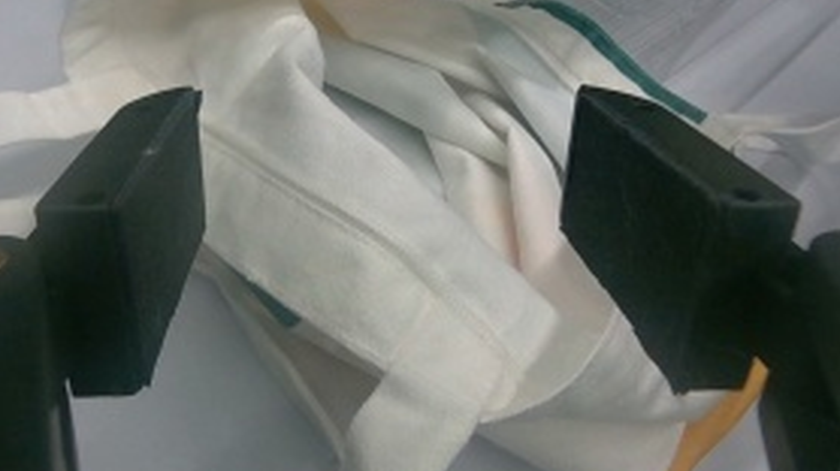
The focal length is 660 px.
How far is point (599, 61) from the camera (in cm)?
35.2
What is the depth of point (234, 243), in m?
0.19
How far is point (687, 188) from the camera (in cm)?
8.1
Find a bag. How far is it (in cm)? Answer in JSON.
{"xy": [385, 73], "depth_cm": 34.0}
